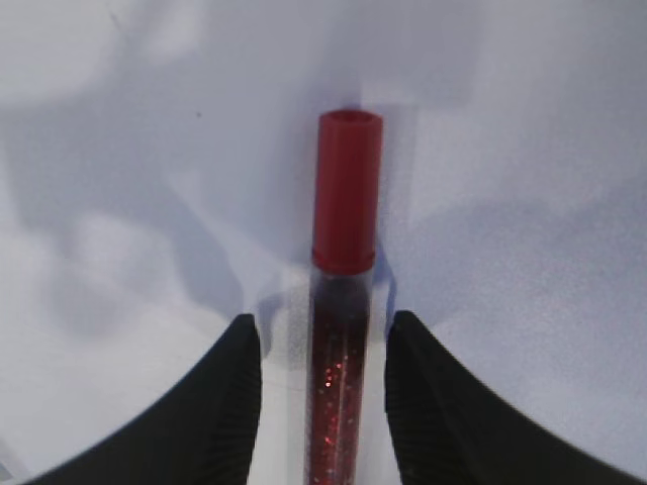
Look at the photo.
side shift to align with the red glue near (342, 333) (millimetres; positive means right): +5
